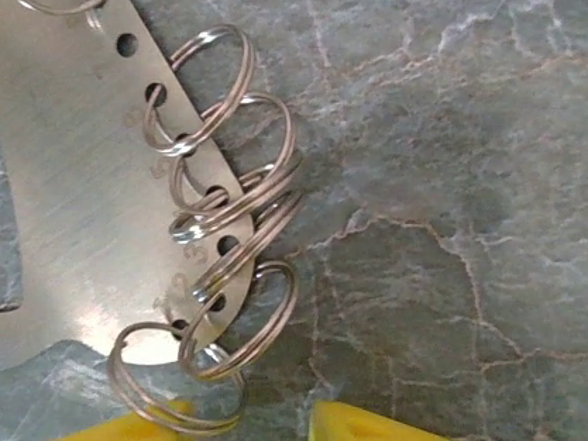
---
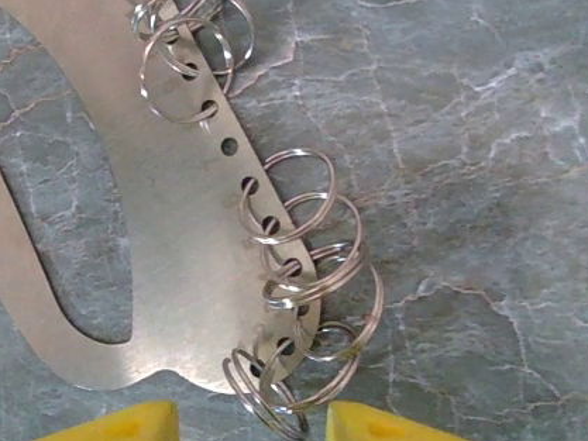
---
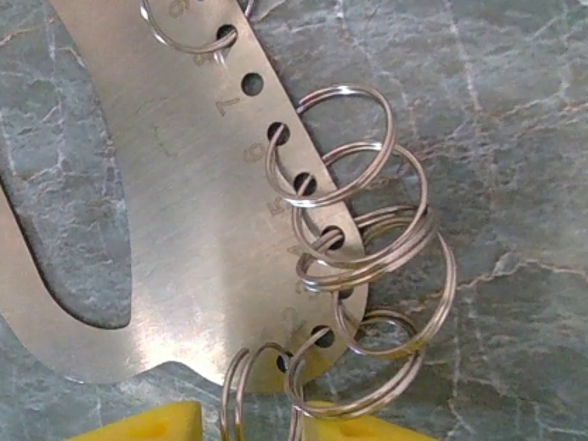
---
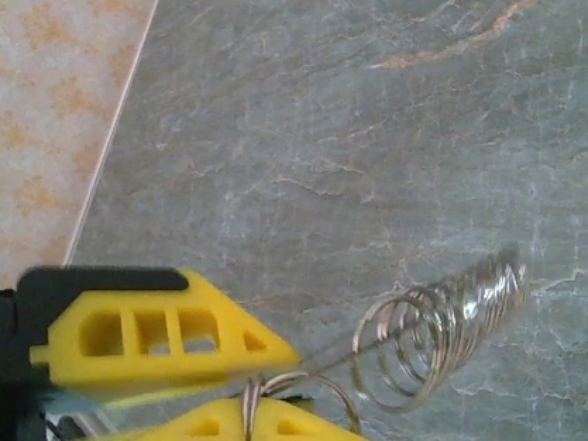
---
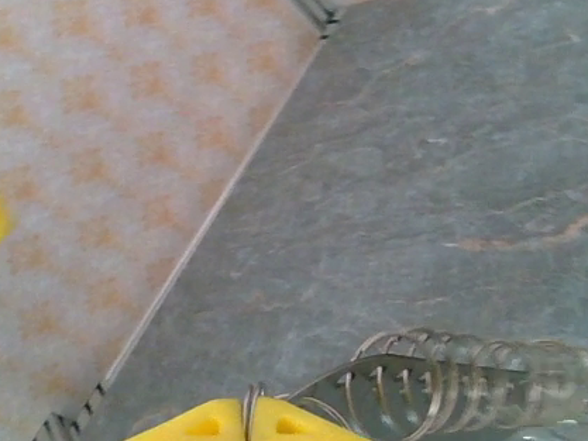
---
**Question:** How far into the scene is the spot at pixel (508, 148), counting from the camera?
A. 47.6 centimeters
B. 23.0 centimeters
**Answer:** A

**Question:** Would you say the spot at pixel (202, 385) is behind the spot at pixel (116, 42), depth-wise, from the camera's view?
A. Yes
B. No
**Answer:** B

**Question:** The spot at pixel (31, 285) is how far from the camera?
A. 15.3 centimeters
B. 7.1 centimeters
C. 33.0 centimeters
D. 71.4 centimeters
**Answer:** D

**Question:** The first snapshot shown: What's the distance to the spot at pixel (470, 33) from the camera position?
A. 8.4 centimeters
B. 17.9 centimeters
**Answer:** A

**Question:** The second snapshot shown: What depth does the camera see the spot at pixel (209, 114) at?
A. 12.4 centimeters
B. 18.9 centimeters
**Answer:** A

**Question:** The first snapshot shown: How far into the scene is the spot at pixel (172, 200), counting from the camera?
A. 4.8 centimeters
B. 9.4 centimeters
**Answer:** B

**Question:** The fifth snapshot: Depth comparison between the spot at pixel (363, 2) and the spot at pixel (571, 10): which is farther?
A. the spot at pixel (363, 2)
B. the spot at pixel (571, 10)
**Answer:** A

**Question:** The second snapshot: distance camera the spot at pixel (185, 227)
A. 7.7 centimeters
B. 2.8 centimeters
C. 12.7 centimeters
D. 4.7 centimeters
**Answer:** C

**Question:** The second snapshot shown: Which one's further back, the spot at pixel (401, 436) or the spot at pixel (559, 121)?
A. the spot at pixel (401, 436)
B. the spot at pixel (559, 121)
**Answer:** B

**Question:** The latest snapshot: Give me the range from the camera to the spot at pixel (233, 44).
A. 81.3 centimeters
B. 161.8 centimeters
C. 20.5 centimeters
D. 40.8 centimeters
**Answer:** A

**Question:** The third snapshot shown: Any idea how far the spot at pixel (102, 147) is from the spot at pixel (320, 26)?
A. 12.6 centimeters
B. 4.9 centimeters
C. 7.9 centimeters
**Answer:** B

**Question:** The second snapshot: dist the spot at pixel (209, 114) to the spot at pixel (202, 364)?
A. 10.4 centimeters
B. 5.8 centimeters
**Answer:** B

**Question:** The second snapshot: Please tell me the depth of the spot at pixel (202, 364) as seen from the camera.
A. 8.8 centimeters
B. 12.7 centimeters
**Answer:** B

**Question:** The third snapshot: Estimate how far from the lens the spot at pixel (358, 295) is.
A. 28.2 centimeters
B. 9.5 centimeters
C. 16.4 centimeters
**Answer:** B

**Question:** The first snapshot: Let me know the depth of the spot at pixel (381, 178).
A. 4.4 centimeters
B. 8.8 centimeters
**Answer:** B

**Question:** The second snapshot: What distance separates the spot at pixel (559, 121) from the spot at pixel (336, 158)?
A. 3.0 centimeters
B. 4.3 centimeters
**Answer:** B

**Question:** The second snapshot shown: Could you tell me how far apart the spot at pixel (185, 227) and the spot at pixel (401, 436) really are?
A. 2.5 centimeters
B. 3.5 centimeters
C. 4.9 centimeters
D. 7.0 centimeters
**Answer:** D

